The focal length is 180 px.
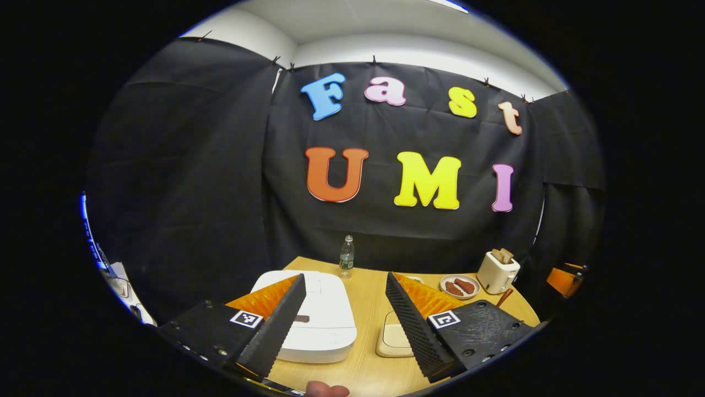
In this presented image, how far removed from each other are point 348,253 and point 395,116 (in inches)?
29.15

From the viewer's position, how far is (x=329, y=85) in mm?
784

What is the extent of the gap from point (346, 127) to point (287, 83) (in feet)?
1.79

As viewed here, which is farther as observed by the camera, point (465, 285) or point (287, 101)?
point (287, 101)

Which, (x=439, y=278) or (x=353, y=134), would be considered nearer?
(x=439, y=278)

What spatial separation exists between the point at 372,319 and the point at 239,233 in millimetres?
715

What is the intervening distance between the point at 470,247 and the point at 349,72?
1273 millimetres

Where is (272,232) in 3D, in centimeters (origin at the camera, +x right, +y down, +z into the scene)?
(-42.8, 19.8, 86.9)

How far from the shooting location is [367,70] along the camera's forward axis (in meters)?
0.74

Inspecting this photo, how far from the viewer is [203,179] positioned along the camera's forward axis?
1.761ft

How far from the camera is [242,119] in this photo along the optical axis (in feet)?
2.14

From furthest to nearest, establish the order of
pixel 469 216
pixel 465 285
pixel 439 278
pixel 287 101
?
pixel 287 101, pixel 469 216, pixel 439 278, pixel 465 285

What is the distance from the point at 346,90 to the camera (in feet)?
2.53

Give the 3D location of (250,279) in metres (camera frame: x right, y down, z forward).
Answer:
(-0.550, 0.495, 0.752)

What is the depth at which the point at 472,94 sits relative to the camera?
0.63 meters

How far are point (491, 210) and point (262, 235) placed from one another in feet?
3.95

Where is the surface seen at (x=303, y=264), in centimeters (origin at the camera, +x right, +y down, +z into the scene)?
(-21.5, 33.3, 72.4)

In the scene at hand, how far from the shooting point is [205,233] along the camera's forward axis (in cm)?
55.0

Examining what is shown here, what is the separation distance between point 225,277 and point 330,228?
2.040 ft

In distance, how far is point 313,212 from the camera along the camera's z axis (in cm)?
82.1

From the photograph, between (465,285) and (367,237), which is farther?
(367,237)

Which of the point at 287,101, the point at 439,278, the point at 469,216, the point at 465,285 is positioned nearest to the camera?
the point at 465,285

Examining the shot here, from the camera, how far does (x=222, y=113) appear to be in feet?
1.77
